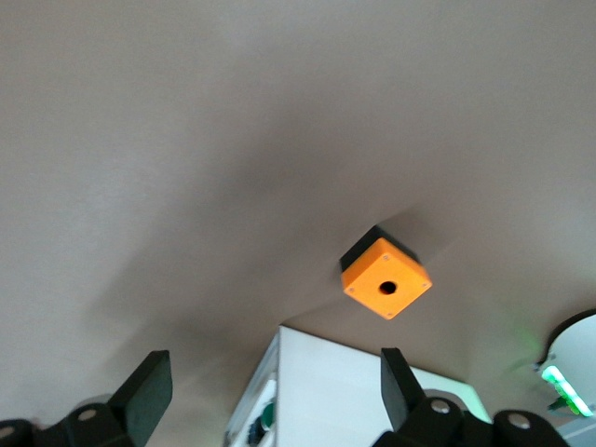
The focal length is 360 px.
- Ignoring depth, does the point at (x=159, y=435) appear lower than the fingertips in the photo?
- Yes.
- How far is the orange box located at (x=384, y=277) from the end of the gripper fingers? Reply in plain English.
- Measured at the fingertips, my distance to the orange box is 273 millimetres.
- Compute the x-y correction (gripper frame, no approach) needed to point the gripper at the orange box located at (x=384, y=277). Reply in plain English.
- The in-plane displacement from the gripper axis to the orange box located at (x=384, y=277) amounts to 110 millimetres right and 29 millimetres down.
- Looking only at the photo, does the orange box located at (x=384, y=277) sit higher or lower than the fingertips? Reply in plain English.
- The orange box located at (x=384, y=277) is higher in the photo.
